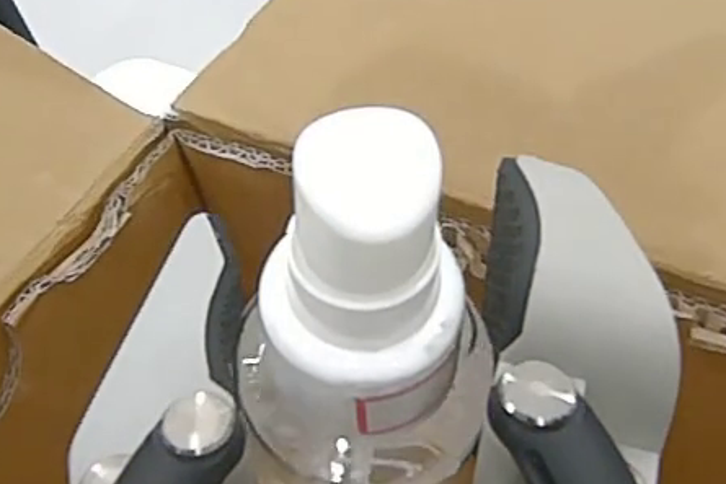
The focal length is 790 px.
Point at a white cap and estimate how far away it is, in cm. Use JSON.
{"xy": [369, 171], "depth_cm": 8.4}
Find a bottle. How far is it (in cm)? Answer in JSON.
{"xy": [361, 364], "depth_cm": 9.3}
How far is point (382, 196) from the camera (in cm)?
8.3
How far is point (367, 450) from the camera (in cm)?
10.3
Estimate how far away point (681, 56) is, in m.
0.255
